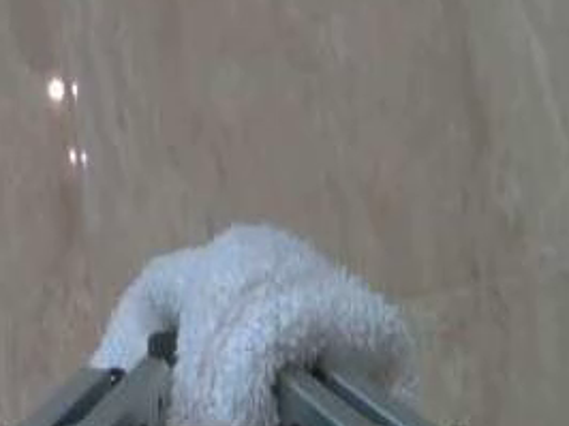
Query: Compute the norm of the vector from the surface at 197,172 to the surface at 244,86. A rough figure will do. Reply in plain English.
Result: It comes to 4 centimeters.
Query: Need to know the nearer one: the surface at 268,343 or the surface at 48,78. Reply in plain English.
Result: The surface at 268,343 sits closer.
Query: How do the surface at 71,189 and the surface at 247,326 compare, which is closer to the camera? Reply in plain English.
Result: The surface at 247,326 is in front.
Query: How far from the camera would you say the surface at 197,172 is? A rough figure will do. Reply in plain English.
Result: It's 37 centimeters away.
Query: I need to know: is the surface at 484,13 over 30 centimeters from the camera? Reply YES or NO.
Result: YES
